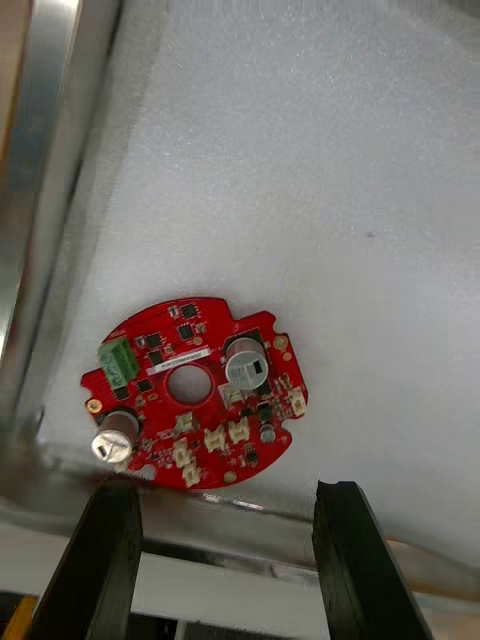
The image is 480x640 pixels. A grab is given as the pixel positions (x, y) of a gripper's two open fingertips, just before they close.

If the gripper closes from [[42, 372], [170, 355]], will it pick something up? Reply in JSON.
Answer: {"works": false, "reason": "misses"}

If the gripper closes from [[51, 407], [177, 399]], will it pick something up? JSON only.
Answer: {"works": false, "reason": "slips"}

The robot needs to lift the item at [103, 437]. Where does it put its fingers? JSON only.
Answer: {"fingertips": [[75, 414], [160, 448]]}

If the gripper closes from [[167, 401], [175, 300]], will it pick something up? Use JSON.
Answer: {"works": false, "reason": "misses"}

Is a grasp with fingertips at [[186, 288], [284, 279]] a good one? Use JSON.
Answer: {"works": false, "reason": "misses"}

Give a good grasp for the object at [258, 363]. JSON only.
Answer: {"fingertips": [[199, 364], [292, 351]]}

